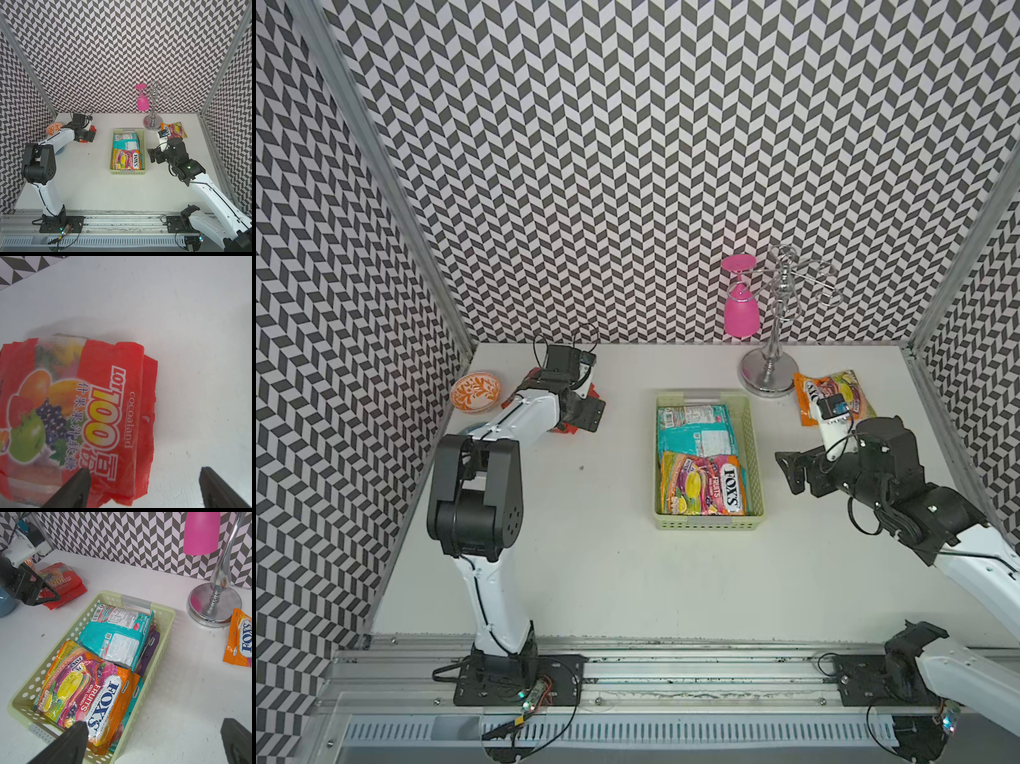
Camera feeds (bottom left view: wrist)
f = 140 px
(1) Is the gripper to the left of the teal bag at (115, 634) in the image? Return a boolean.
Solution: false
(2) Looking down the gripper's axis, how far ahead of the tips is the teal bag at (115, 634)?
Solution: ~22.6 cm
